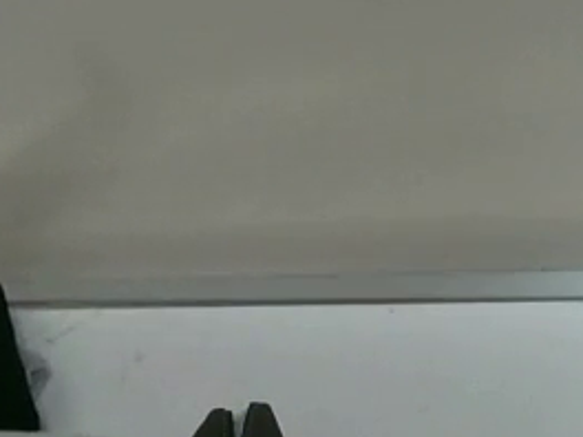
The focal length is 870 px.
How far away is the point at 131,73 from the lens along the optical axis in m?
0.510

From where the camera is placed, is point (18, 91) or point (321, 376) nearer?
point (18, 91)

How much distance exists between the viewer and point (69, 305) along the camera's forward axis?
0.769 metres

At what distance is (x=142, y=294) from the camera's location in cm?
74.0

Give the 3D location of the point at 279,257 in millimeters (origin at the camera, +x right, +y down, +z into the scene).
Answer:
(-10, 30, 667)

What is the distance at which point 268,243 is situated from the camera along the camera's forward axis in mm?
654

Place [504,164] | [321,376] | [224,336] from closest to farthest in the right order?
[504,164]
[321,376]
[224,336]

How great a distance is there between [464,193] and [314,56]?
14.2 centimetres

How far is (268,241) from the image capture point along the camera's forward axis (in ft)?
2.135

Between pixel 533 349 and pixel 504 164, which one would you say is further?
pixel 533 349

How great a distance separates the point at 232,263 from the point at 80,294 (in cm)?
16.4

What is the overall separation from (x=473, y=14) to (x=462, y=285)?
25.4 cm

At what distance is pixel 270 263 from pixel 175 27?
258mm

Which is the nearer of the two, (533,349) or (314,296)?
(533,349)

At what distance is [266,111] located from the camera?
1.683ft

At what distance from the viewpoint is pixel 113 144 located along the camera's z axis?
58.0 centimetres

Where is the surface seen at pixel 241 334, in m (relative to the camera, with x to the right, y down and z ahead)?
(-0.039, 0.091, 0.676)

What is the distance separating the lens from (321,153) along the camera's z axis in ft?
1.772

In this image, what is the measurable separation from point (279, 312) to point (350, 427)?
0.117 metres

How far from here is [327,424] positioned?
23.74 inches

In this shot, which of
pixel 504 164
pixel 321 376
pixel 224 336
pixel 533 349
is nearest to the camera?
pixel 504 164

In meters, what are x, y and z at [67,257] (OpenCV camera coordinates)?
(-0.197, 0.035, 0.760)

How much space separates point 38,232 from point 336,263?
25.7 centimetres
